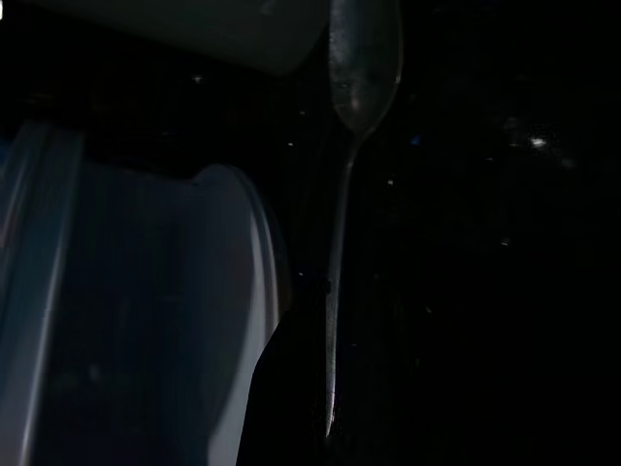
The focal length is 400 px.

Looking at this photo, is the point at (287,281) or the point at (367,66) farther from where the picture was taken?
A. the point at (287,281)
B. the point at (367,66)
A.
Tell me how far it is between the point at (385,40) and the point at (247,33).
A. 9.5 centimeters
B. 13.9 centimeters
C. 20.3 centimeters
A.
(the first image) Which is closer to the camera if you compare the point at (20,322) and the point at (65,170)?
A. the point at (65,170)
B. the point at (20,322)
B.
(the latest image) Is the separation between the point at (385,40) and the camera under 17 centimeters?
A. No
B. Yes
B.
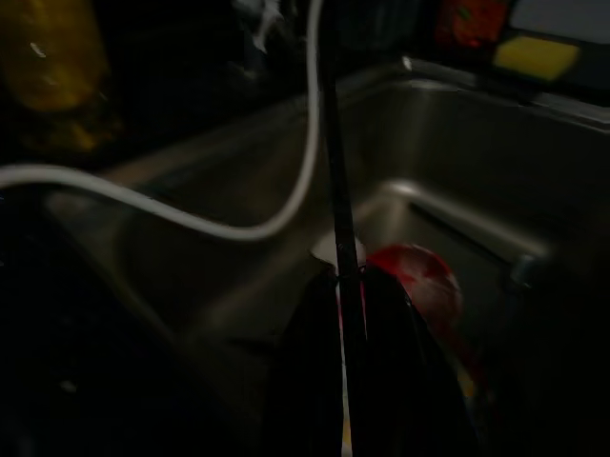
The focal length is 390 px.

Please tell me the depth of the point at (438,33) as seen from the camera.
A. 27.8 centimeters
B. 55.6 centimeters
B.
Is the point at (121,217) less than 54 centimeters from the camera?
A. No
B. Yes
B.
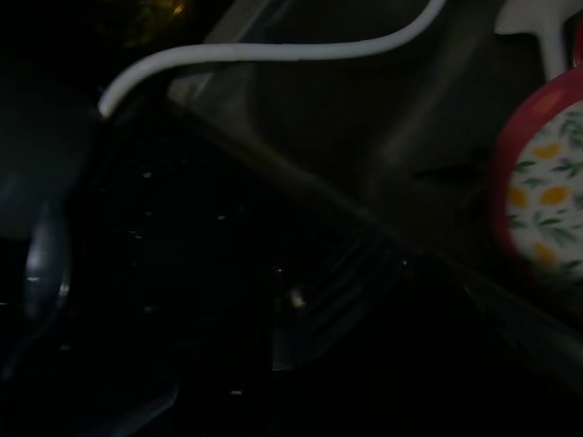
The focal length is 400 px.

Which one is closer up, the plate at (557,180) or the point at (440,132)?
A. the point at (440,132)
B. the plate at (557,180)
B.
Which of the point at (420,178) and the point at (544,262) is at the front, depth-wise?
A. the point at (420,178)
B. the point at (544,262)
B.
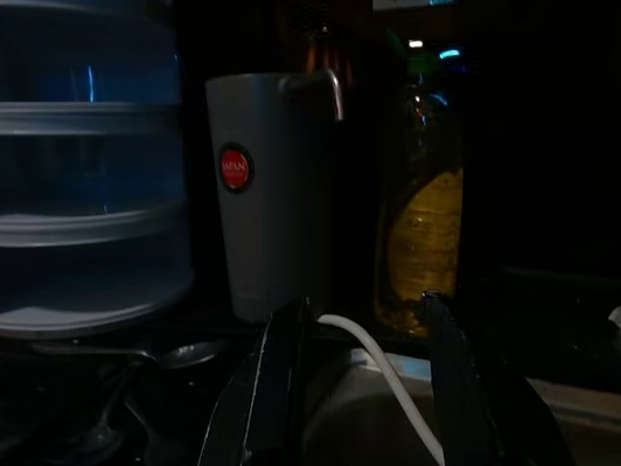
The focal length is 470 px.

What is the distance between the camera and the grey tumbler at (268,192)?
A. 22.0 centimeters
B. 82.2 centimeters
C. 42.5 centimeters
C.
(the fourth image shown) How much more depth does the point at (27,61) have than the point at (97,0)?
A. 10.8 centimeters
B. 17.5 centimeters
A.
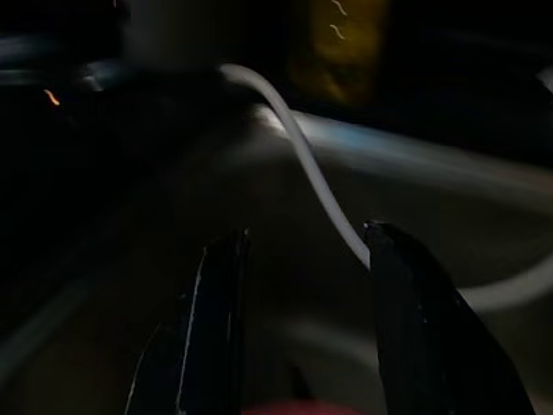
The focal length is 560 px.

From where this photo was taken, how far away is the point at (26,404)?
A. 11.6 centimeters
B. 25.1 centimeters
B.
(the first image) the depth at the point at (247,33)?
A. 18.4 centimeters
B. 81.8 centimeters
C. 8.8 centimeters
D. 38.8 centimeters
A.
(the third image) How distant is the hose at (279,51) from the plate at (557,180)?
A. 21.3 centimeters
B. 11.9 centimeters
A.
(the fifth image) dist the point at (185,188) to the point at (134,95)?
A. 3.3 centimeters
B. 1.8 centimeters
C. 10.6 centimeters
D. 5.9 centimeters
C.
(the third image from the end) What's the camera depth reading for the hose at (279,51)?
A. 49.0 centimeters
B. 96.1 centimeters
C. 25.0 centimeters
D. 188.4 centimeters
C.
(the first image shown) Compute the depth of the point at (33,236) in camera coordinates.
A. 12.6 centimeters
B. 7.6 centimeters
A.
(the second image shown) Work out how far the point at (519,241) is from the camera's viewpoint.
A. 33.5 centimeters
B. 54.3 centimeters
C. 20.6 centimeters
B.
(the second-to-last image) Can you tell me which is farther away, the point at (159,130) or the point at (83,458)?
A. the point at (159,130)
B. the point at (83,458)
A.
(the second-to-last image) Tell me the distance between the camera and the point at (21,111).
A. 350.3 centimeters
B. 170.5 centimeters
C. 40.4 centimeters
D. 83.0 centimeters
C.
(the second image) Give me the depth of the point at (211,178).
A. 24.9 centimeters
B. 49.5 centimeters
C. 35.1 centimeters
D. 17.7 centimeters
C.
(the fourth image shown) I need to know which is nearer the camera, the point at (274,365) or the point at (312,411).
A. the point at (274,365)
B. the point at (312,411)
A.
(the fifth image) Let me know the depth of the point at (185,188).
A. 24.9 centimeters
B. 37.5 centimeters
B.
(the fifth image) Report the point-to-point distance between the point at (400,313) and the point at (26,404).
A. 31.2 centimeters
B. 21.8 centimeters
B.
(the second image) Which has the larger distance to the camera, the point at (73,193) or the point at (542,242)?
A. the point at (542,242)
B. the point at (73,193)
A.
